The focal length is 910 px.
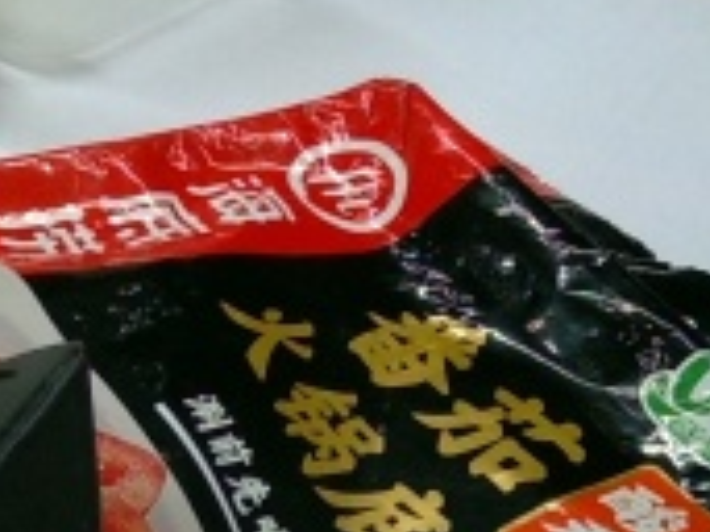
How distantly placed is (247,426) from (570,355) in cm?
6.1

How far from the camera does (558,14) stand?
342mm

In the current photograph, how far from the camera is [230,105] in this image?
0.26 m

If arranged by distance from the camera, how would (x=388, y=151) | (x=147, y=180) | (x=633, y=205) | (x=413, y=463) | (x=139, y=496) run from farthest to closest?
(x=633, y=205) > (x=388, y=151) > (x=147, y=180) > (x=413, y=463) > (x=139, y=496)

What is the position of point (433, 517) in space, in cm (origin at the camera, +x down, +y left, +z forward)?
(3.8, -1.2, 13.4)

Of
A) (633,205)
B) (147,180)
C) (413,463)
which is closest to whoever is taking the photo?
(413,463)

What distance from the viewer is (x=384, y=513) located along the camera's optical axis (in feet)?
0.44

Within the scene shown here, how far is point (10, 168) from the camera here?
0.572 ft

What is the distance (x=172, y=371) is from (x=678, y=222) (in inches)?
6.35

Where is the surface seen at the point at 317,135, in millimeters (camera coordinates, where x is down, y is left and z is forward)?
(-29, 9, 207)

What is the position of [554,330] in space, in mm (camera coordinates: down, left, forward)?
(12, -37, 167)

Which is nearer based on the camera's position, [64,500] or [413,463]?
[64,500]

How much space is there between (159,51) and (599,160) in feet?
0.45

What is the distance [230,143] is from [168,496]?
0.316 feet

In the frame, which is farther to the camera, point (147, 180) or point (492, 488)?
point (147, 180)

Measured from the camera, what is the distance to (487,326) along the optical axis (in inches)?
6.70

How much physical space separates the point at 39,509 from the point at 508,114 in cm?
22.8

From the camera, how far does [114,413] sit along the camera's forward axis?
132mm

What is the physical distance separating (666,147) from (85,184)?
0.592 feet

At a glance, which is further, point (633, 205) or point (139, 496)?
point (633, 205)

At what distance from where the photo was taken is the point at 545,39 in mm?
325

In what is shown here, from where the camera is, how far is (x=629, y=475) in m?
0.14

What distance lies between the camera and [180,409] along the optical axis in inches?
5.40
